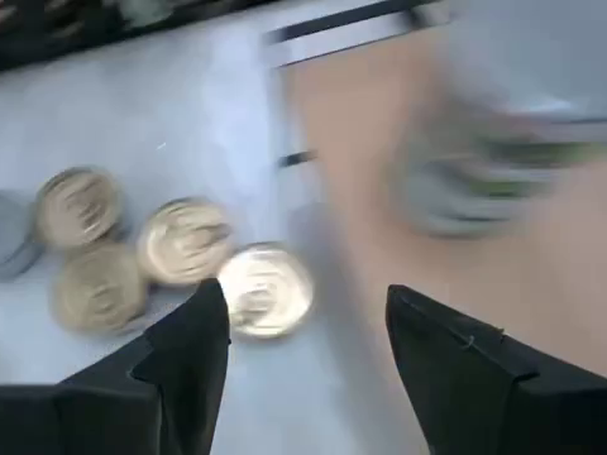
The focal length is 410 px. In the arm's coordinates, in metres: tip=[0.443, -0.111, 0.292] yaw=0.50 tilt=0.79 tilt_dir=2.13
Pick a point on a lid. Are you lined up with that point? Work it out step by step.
Lid: pixel (264, 278)
Where the gripper would land, going straight down: (304, 383)
Error right in the image ≈ -0.033 m
Error up in the image ≈ 0.085 m
Image right, in the arm's axes = (cos(yaw), sin(yaw)) = (cos(0.50), sin(0.50)) = (0.878, 0.479)
Image up, in the arm's axes = (-sin(yaw), cos(yaw)) = (-0.479, 0.878)
Move = error right · image right + error up · image up = -0.033 · (0.878, 0.479) + 0.085 · (-0.479, 0.878) = (-0.070, 0.059) m
Target = tip + move = (0.443, -0.111) + (-0.070, 0.059) = (0.373, -0.052) m
Distance to move = √((-0.070)² + 0.059²) = 0.092 m
Lined up (within 0.02 m)? 0.092 ≥ 0.02, so no
